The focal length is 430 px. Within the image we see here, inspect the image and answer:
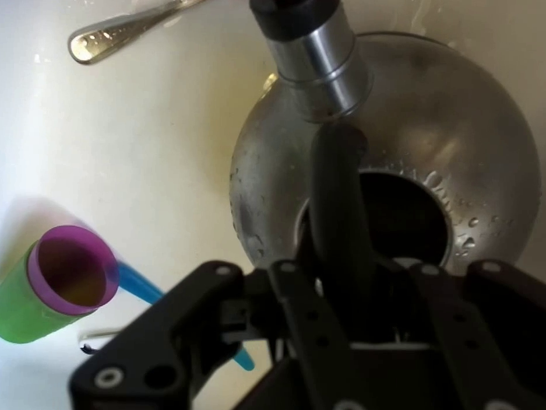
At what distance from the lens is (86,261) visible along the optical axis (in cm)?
37.7

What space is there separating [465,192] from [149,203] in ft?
0.823

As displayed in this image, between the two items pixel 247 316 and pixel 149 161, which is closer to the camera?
pixel 247 316

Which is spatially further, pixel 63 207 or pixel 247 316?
pixel 63 207

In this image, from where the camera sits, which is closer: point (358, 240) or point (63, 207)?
point (358, 240)

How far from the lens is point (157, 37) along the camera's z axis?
0.314 metres

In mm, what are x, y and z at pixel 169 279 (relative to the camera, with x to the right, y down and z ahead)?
(-97, 69, 394)

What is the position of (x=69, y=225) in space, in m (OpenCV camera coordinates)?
(-0.183, 0.018, 0.371)

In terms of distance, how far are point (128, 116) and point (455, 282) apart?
28.7 centimetres

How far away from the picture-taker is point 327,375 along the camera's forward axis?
7.7cm

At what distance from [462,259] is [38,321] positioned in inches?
12.29

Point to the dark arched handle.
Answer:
[340,193]

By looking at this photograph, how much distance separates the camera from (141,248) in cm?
38.2

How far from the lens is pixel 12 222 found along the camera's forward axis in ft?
1.193

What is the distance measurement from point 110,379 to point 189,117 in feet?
0.914

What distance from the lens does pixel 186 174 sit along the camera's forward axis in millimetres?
356

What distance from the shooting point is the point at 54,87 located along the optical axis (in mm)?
326

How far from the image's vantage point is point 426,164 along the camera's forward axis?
0.213m
